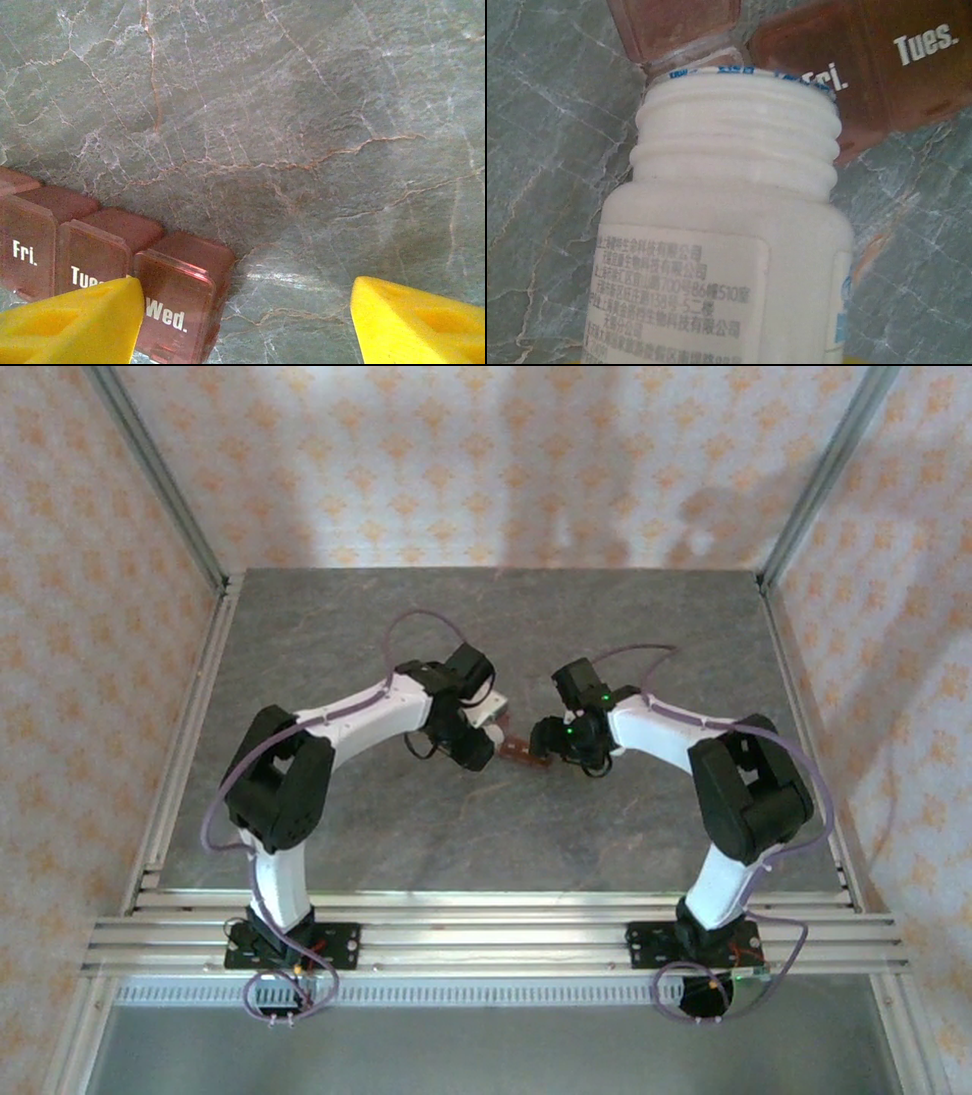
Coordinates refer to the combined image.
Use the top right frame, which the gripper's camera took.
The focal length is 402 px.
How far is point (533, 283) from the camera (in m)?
0.127
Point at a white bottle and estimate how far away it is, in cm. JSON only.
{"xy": [719, 283], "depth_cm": 5.4}
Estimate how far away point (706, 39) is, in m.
0.096
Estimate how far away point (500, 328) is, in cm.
12.9
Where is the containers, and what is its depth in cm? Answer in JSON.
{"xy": [902, 59], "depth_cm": 10.1}
